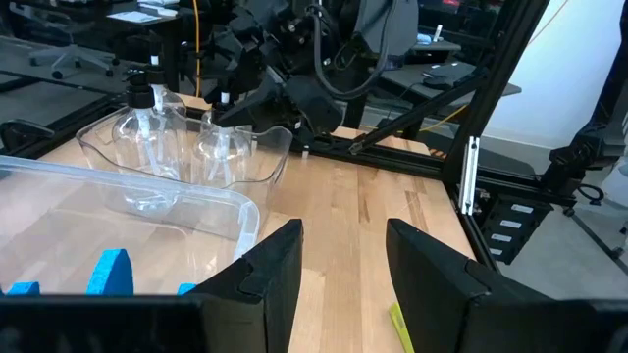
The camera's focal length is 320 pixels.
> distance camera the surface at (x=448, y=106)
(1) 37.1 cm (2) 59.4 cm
2
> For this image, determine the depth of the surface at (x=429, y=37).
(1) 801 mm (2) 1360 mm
2
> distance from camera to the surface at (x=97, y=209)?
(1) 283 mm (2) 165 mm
1
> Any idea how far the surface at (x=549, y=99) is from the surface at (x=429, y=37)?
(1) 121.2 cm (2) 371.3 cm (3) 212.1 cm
3
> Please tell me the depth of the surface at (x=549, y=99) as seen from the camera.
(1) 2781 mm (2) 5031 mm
1
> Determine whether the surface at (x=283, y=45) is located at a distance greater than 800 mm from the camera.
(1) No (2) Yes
1
